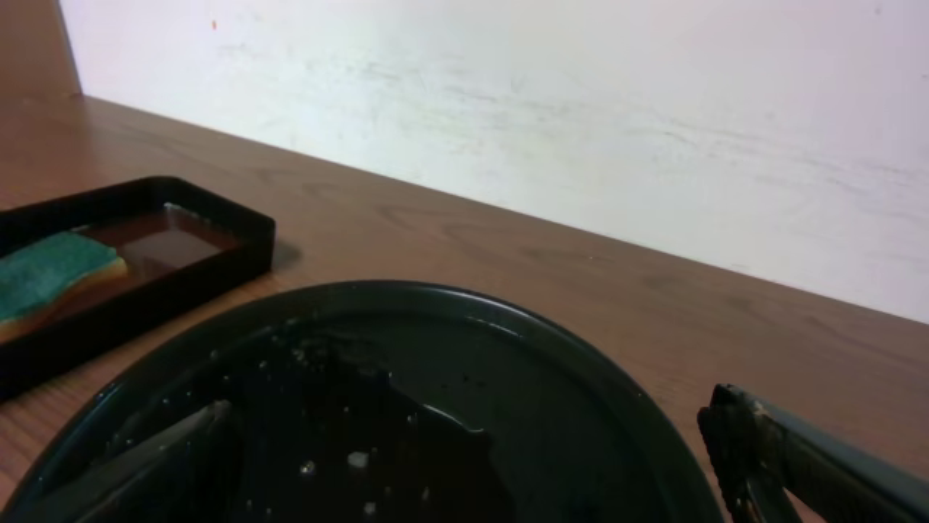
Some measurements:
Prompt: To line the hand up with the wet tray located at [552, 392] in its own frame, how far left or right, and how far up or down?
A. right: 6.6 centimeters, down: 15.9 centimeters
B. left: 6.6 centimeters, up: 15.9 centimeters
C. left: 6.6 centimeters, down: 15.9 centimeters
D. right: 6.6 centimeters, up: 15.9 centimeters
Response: A.

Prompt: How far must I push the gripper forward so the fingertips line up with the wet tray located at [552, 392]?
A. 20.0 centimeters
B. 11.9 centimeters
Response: A.

